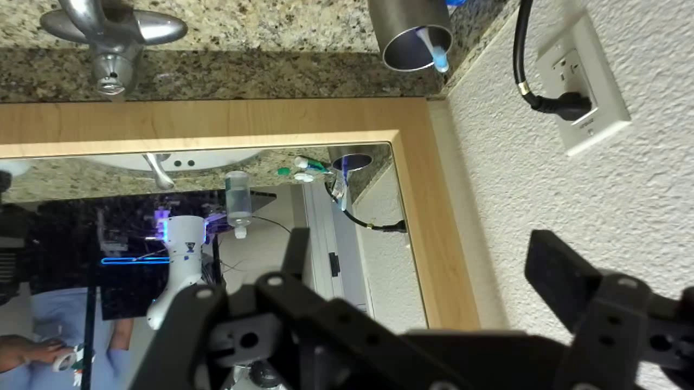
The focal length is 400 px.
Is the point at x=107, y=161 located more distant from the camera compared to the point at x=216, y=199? no
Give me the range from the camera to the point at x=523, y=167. The camera is 47.1cm from the point at x=523, y=167.
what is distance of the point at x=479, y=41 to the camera It's 49.6cm away.
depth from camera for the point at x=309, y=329 9.1cm.
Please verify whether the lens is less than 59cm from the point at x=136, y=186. no
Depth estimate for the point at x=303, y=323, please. Somewhere near 9.2cm.
